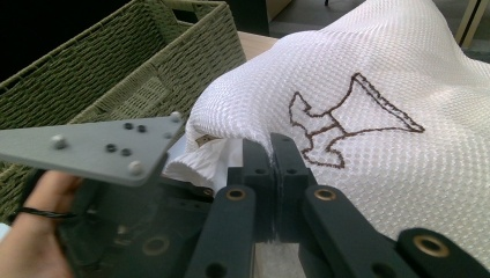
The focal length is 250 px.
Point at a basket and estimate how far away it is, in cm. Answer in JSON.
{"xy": [148, 68], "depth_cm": 31.5}
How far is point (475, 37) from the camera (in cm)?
125.1
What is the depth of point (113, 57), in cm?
50.6
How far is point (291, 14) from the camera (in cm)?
186.6
